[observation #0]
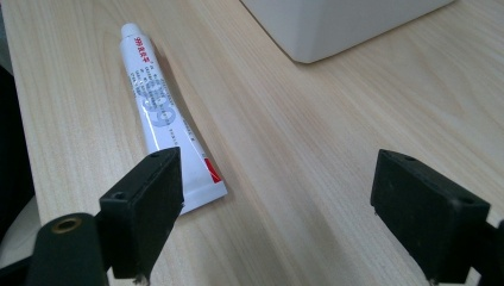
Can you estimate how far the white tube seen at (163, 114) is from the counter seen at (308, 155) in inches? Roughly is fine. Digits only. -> 3
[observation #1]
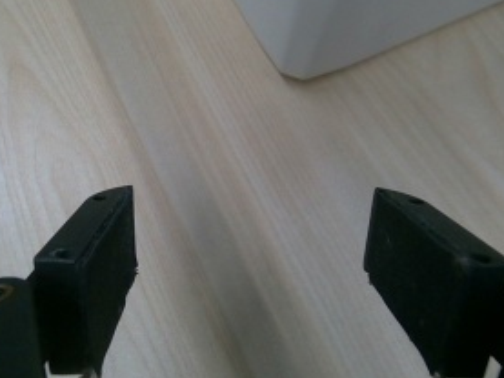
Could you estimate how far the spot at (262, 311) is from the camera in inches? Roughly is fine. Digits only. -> 6
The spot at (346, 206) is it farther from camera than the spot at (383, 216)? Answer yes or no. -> yes
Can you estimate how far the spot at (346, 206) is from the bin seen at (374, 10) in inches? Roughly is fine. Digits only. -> 3
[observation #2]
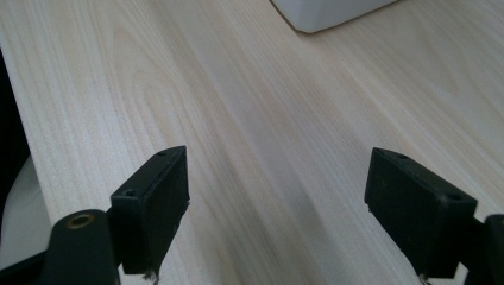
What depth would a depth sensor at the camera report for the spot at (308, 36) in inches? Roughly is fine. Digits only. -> 7
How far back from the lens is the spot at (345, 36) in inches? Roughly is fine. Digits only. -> 7
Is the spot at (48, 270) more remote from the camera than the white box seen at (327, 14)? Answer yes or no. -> no
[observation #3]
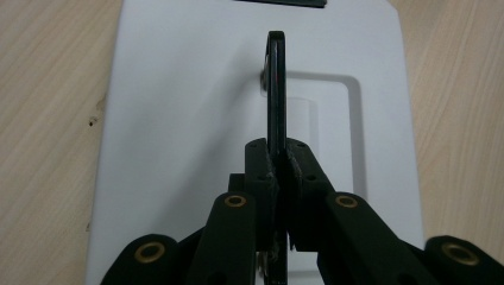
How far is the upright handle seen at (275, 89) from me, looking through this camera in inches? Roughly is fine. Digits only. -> 4
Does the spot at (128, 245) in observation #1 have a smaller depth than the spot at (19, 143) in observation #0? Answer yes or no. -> yes
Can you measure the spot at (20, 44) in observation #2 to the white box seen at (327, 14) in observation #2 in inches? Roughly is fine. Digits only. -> 8
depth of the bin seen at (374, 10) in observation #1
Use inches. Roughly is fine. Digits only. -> 6
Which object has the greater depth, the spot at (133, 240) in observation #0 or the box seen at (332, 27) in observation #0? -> box seen at (332, 27) in observation #0
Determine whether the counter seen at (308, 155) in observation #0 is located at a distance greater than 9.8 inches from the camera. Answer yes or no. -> no
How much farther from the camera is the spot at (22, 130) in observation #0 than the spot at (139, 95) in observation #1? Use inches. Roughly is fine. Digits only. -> 3
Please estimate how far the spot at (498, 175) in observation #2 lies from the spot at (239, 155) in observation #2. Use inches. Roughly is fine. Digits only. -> 6
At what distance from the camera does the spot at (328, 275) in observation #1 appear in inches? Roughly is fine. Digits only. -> 6
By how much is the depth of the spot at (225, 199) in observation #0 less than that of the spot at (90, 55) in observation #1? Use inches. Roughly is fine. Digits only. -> 1
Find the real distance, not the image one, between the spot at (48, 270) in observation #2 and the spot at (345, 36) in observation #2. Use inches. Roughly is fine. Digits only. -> 7
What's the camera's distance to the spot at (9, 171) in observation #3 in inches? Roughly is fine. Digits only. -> 6
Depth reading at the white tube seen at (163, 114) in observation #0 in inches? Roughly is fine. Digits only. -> 6
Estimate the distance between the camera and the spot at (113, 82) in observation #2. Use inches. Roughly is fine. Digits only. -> 6
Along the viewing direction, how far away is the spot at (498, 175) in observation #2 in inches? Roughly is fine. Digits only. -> 6
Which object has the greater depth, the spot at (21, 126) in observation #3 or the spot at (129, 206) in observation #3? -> spot at (21, 126) in observation #3
